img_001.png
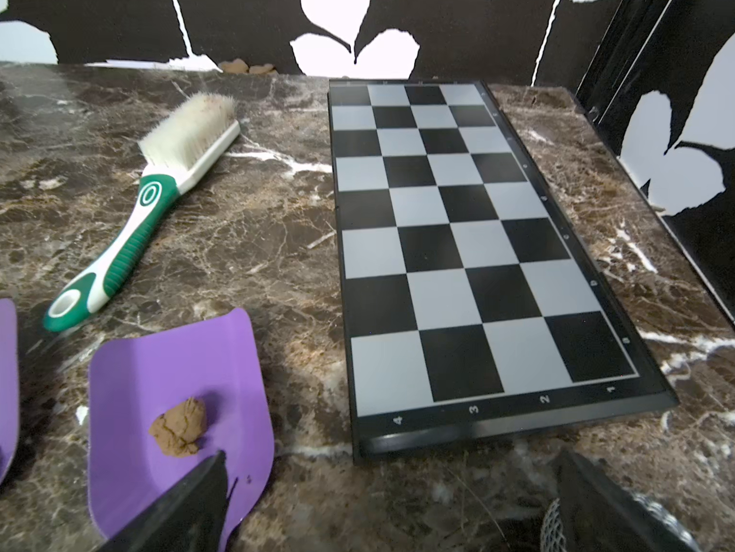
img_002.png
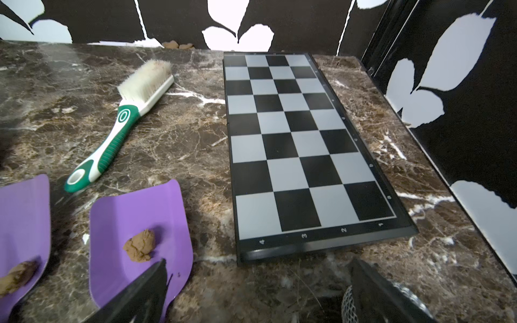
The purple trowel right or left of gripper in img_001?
left
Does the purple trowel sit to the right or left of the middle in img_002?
left
